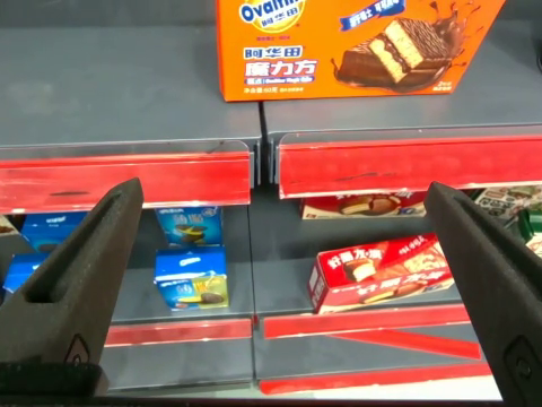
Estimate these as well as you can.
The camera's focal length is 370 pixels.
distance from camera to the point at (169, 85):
0.298 m
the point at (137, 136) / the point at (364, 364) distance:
0.856 m
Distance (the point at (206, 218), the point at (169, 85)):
0.297 m
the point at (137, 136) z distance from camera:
0.267 m
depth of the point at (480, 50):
0.321 m
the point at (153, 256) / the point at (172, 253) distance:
0.138 m
